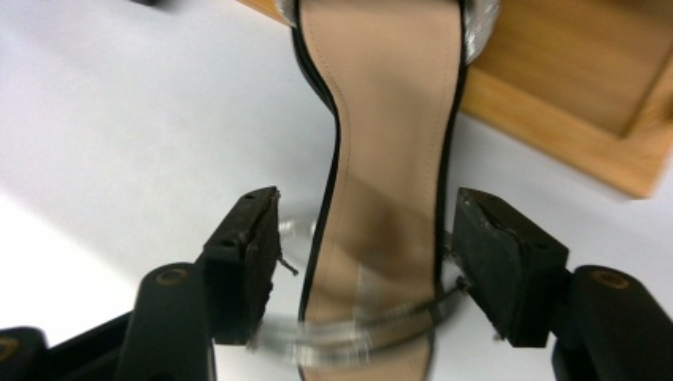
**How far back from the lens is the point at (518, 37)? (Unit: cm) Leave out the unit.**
18

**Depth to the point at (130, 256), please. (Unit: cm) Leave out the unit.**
20

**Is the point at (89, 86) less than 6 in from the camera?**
no

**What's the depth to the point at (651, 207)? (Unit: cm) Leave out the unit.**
17

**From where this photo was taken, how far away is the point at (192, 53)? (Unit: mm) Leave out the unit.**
203

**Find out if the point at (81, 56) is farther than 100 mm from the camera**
yes

